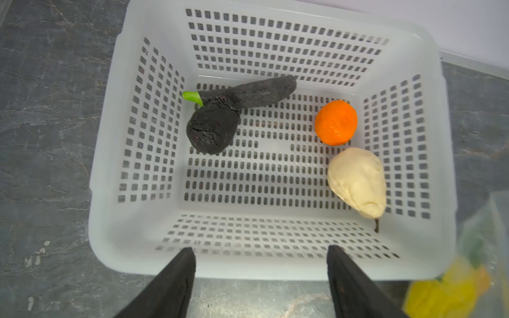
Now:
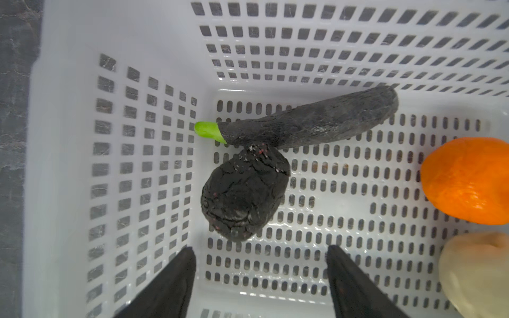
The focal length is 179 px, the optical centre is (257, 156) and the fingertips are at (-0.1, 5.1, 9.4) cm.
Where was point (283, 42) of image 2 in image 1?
[235, 47]
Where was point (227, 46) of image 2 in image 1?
[205, 47]
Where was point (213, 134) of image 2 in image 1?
[194, 97]
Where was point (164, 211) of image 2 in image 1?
[161, 143]
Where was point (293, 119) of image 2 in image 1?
[241, 87]
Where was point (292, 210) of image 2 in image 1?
[243, 149]
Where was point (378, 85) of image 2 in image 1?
[287, 75]
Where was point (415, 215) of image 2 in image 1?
[316, 150]
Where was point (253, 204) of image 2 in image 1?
[218, 122]
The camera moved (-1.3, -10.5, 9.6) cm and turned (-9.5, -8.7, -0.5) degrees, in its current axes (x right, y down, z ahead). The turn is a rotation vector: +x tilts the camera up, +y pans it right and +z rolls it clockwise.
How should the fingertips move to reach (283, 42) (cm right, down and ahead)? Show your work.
Match in image 1: (235, 47)
Lens distortion: small, but non-square pixels can throw off triangulation
Depth by eye ≈ 12.0 cm
Right of the camera ≈ 1.8 cm
Down from the camera ≈ -7.2 cm
From the fingertips = (right, down, depth) − fingertips = (1.8, -7.2, 12.0) − (-0.1, 5.1, 9.4) = (1.9, -12.3, 2.6) cm
Would closing now pinch that exact spot? no
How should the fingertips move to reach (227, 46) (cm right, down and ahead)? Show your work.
Match in image 1: (205, 47)
Lens distortion: small, but non-square pixels can throw off triangulation
Depth by eye ≈ 12.8 cm
Right of the camera ≈ -2.1 cm
Down from the camera ≈ -7.4 cm
From the fingertips = (right, down, depth) − fingertips = (-2.1, -7.4, 12.8) − (-0.1, 5.1, 9.4) = (-2.0, -12.5, 3.4) cm
Would closing now pinch that exact spot? no
